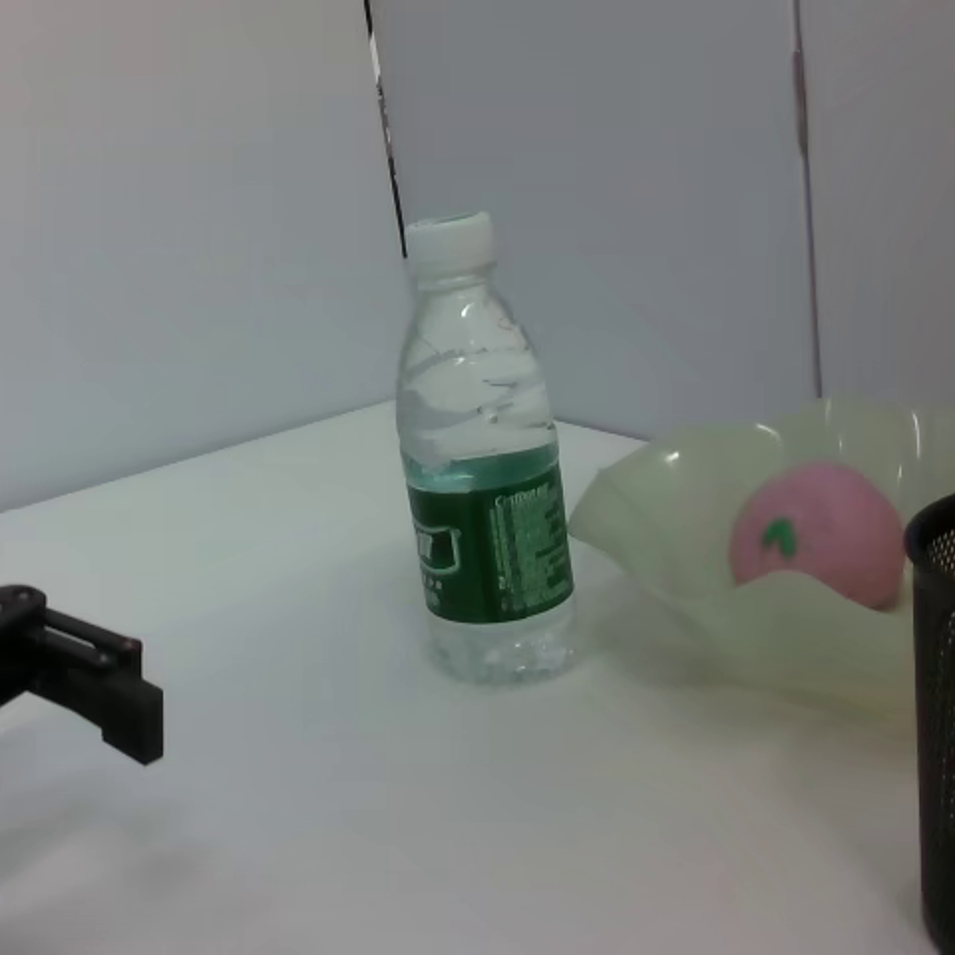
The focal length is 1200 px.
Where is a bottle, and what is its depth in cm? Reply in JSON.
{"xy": [474, 416], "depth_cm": 44.0}
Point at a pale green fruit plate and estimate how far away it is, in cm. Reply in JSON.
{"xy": [661, 512], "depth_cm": 52.2}
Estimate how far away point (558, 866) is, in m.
0.359
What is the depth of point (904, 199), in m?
0.537
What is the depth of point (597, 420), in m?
0.786
